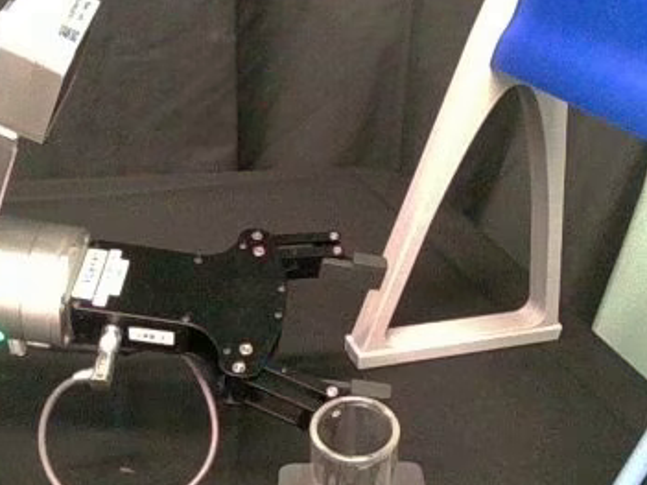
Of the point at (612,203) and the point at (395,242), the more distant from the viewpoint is the point at (612,203).
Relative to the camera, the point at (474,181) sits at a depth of 89.9 cm.
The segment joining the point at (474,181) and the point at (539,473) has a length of 51.9 cm.
